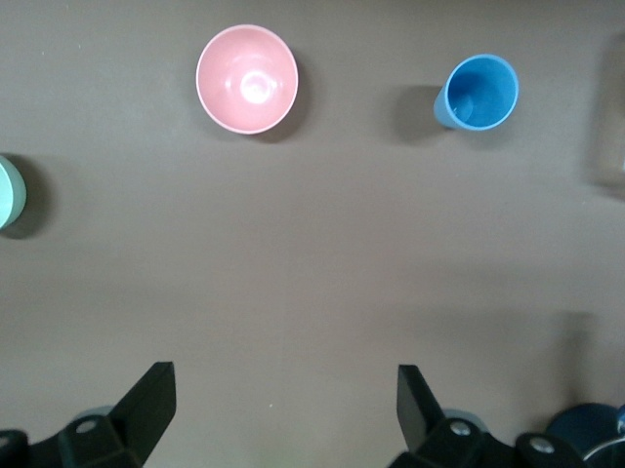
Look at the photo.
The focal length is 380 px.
the spot at pixel <124, 128> distance from the pink bowl at <246, 79> - 0.20 m
blue cup position in the image - <480, 90>
3D distance between the spot at pixel <317, 275> and the spot at pixel <574, 439> - 0.44 m
